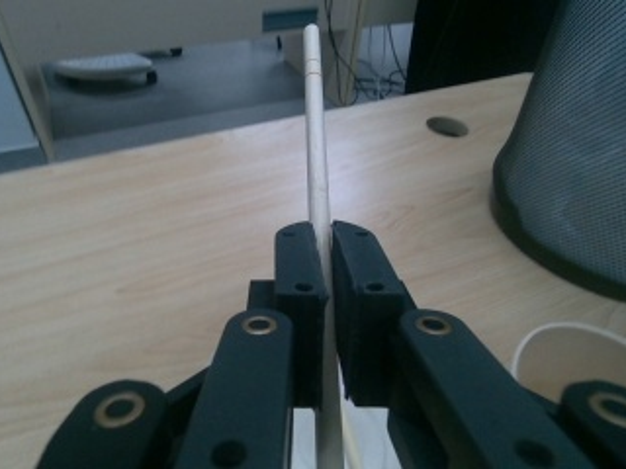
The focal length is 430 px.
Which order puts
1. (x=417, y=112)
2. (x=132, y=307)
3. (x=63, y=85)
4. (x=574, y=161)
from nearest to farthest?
(x=132, y=307), (x=574, y=161), (x=417, y=112), (x=63, y=85)

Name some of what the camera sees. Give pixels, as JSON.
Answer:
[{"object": "thin wooden chopstick", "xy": [313, 137]}]

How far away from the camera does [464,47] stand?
1471 millimetres

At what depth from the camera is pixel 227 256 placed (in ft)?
1.044

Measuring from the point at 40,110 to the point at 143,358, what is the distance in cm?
139.9

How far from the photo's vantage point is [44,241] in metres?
0.309

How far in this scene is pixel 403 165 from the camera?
43.6cm

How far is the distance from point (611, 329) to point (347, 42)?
62.23 inches

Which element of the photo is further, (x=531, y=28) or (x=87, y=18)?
(x=531, y=28)

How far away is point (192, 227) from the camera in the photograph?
337mm

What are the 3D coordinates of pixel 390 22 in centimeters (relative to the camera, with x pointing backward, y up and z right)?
(-169.5, 83.7, 30.0)

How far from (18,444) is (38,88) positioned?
1563mm

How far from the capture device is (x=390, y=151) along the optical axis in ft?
1.491

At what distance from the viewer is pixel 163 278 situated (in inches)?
11.64

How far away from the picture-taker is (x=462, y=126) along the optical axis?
0.511 meters

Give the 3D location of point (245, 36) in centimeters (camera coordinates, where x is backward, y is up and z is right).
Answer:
(-144.5, 68.5, -23.5)

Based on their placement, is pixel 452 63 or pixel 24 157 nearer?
pixel 24 157

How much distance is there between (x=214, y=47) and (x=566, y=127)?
222.2 centimetres
